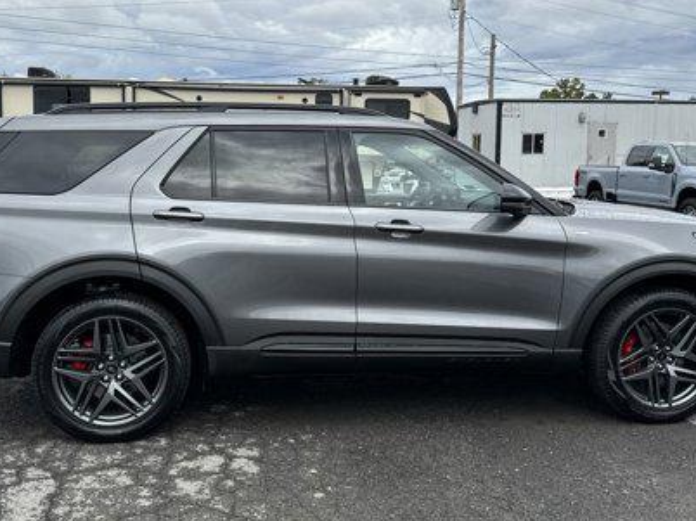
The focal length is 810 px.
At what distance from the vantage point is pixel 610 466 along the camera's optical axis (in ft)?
12.9

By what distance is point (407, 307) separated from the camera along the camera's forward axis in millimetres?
4178

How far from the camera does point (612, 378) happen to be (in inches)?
174

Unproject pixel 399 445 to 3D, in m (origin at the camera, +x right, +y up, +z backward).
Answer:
(0.26, -0.94, -4.11)

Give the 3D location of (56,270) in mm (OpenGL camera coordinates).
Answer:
(-1426, -51, -3879)

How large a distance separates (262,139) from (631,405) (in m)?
2.46

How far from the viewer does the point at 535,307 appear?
14.1ft

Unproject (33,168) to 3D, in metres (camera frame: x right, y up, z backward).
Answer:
(-1.61, 0.47, -4.05)

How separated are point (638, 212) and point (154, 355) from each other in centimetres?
284

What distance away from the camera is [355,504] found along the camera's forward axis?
343 cm

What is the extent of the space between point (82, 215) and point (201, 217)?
1.93ft

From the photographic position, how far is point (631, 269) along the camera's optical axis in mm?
4356

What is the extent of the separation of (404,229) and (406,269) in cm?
20

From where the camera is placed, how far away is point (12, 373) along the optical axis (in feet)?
13.2

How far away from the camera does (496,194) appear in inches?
170

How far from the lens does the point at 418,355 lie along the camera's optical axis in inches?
165

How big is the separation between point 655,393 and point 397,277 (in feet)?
5.28

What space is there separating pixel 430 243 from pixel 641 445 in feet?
4.91

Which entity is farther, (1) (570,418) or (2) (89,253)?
(1) (570,418)
